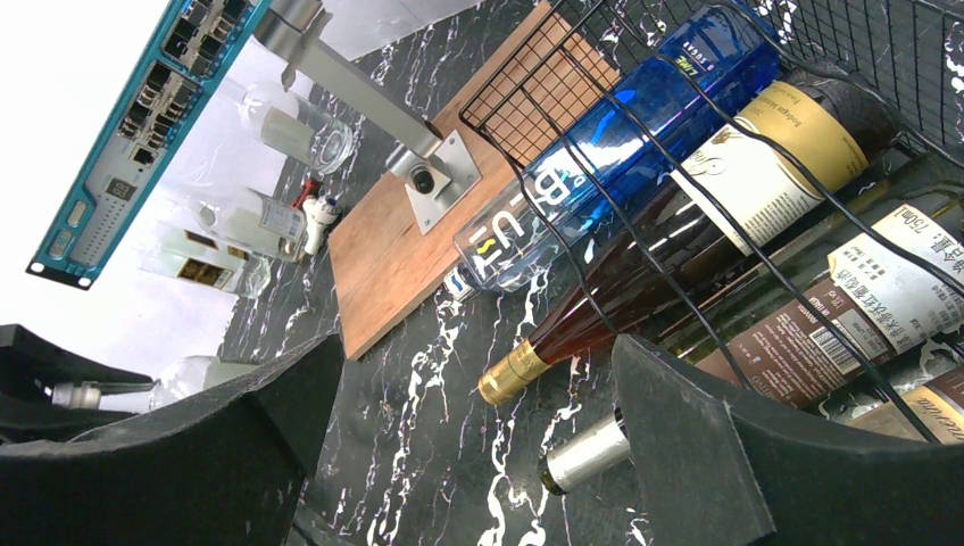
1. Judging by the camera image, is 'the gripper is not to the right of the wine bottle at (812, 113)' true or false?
True
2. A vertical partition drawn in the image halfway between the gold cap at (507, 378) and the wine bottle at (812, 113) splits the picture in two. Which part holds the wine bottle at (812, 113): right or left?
Right
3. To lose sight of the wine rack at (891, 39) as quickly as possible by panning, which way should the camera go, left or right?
Left
